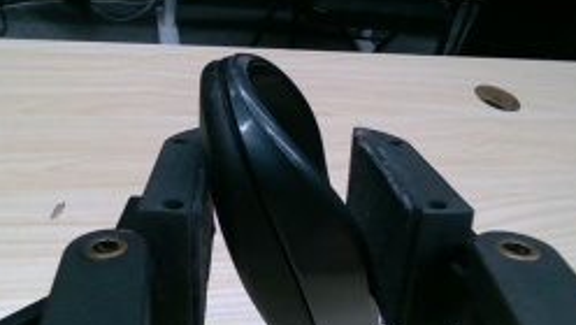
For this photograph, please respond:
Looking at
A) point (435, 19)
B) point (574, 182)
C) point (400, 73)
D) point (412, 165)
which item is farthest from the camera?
point (435, 19)

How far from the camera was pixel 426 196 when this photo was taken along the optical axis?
0.272 feet

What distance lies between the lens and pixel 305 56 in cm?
54.2

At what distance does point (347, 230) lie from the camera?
0.088 m

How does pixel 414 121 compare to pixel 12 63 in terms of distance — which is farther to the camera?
pixel 414 121

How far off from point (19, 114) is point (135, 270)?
0.367 metres

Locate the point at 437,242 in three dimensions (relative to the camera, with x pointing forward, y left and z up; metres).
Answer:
(0.081, -0.023, -0.013)

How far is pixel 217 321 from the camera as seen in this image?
0.284 m

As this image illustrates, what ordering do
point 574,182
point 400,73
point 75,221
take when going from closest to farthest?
point 75,221, point 574,182, point 400,73

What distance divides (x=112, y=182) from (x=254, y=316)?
0.457ft

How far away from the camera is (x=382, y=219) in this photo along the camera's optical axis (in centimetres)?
9.2

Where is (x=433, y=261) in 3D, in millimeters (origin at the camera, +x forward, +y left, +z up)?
(82, -23, -16)

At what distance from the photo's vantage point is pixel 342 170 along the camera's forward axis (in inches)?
16.12

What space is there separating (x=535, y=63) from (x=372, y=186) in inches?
25.16

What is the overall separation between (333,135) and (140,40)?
1.437m

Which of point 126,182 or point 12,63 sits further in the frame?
point 12,63

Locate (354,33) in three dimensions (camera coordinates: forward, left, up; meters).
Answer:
(1.954, -0.248, 0.490)

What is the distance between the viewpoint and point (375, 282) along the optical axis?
0.093 metres

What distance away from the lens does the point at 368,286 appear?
9.1 cm

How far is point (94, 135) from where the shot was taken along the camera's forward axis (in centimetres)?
37.7

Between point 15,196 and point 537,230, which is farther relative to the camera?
point 537,230

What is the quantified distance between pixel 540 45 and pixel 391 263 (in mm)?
1678

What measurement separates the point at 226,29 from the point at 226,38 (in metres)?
0.078
